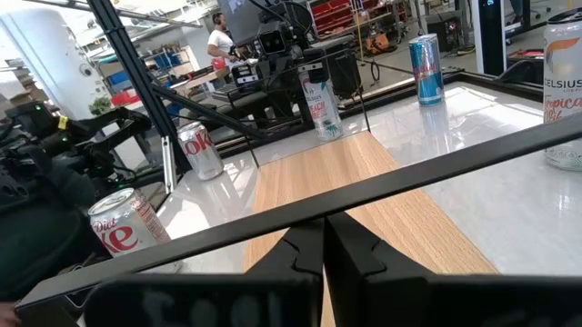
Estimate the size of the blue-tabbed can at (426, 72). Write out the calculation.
Actual size ≈ 14.2 cm
Opposite edges: (422, 35), (431, 104)
Size in the image = √((431 − 422)² + (104 − 35)²) = 70 px
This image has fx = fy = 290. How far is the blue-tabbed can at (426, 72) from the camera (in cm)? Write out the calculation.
Depth = focal length × actual size / size in the image = 290 × 14.2 / 70 = 58.8 cm
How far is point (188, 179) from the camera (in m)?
0.739
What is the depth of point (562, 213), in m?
0.274
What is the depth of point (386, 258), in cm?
6.5
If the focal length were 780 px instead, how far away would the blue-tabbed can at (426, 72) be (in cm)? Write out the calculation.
Depth = focal length × actual size / size in the image = 780 × 14.2 / 70 = 158.2 cm
